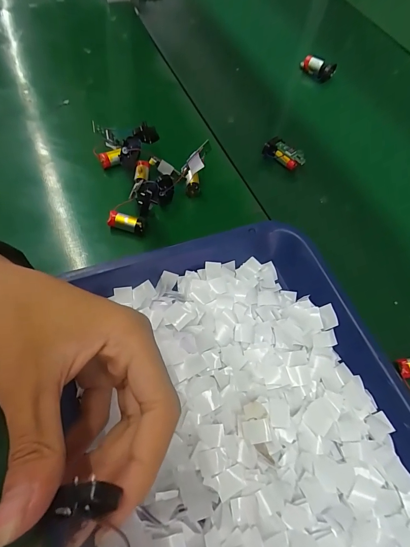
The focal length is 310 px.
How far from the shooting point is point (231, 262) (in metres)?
0.297

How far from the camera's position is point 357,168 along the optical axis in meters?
0.634

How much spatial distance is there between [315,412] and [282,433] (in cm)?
3.1

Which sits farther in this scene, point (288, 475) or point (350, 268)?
point (350, 268)

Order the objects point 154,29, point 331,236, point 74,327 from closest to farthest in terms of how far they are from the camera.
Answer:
1. point 74,327
2. point 154,29
3. point 331,236

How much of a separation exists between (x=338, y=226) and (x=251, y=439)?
2.022ft

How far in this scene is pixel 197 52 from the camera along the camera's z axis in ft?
2.139

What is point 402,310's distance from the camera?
74.3 cm

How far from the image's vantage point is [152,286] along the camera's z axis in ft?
0.900

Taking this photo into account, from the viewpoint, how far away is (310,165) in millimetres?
664

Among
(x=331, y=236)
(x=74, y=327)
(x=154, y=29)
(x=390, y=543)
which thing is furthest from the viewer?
(x=331, y=236)

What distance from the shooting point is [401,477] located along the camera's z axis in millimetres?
223

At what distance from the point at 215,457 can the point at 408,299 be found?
69.0 cm

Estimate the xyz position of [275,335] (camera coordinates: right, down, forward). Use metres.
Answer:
(0.060, 0.052, 0.264)

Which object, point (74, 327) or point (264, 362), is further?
point (264, 362)

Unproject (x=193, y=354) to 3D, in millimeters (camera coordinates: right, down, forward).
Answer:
(-9, 65, 250)

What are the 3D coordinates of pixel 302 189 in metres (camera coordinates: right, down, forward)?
(0.214, -0.184, 0.689)

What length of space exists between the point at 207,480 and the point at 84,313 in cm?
14.5

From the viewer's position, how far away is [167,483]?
0.209 metres

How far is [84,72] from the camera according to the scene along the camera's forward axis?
1.565 ft

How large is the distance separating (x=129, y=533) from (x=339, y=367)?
19.0 centimetres

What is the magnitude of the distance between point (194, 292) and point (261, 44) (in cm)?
65.3

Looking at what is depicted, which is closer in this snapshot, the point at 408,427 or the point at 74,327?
the point at 74,327
